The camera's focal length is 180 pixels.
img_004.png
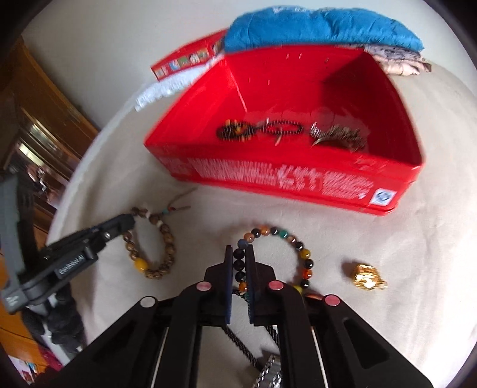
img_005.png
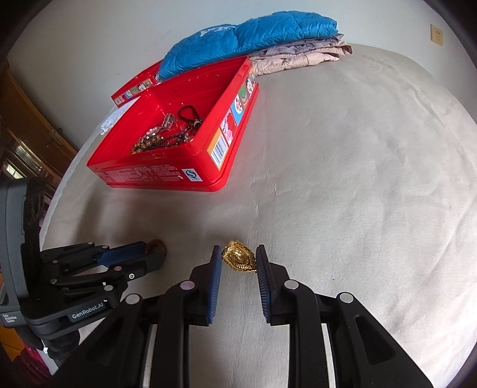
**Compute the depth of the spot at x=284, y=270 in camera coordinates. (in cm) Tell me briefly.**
Roughly 9.2 centimeters.

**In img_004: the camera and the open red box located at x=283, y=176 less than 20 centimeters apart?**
Yes.

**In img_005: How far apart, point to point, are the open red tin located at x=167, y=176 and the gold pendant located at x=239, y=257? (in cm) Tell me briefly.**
About 11.9 centimeters, straight-line.

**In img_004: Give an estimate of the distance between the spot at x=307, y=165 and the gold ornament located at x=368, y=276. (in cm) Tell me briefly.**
approx 9.6 centimeters

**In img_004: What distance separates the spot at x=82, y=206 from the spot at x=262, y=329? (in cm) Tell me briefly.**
Roughly 45.1 centimeters.

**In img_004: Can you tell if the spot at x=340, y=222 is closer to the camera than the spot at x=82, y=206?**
Yes.

